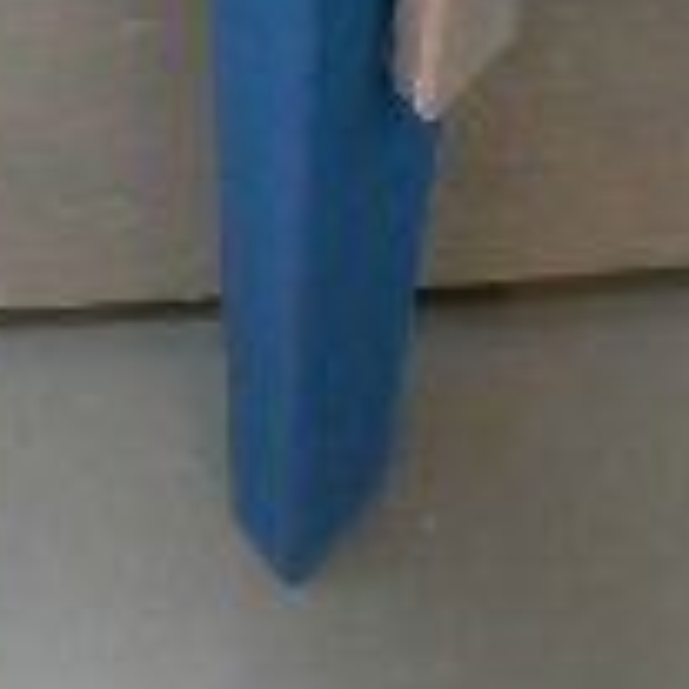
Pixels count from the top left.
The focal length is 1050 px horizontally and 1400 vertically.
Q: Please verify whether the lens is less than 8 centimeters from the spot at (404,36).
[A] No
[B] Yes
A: A
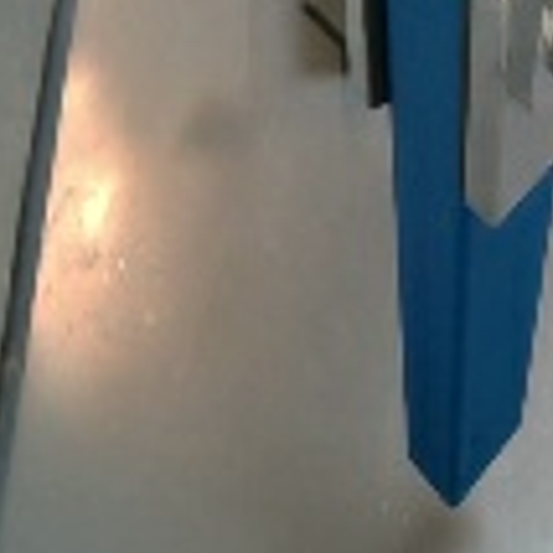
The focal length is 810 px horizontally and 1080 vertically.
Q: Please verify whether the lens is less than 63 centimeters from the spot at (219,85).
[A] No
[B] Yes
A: B
